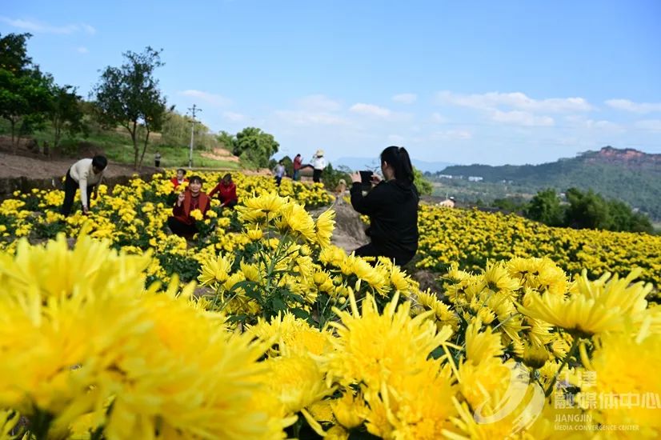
Need depth of the person holding camera at x=389, y=208 from the camera. Roughly is fine.
The person holding camera at x=389, y=208 has a depth from the camera of 4.4 metres.
I want to know how far the spot at x=50, y=284 is from the camera. Roughly is fine.
In this image, the depth of the spot at x=50, y=284 is roughly 1.4 metres.
Checking: how far is the spot at x=95, y=308 from my camera right now? Roughly is fine.
In this image, the depth of the spot at x=95, y=308 is roughly 1.3 metres.
distance camera the spot at x=372, y=346
Roughly is fine.
The spot at x=372, y=346 appears at a camera distance of 1.5 metres.
Depth of the spot at x=226, y=291 from the viewer? Roughly is fine.
The spot at x=226, y=291 lies at roughly 2.5 metres from the camera.
